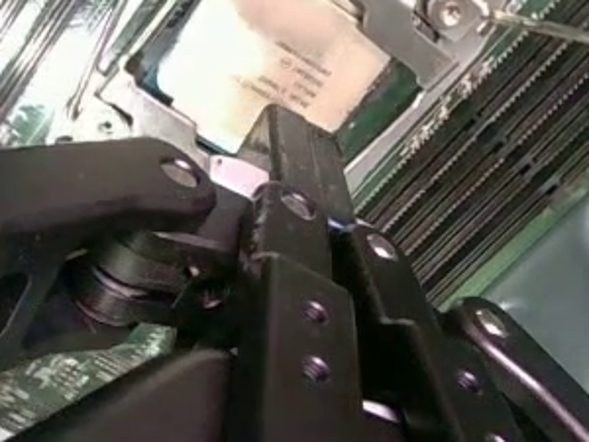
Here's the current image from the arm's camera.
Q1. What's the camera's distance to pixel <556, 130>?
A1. 20.2 centimeters

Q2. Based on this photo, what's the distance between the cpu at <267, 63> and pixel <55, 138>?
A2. 5.7 centimeters

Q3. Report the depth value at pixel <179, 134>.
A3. 18.6 centimeters

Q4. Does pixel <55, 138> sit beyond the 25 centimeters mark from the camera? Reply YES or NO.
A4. NO

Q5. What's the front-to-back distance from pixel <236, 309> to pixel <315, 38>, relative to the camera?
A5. 7.5 centimeters

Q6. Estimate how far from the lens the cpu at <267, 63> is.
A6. 17.8 centimeters

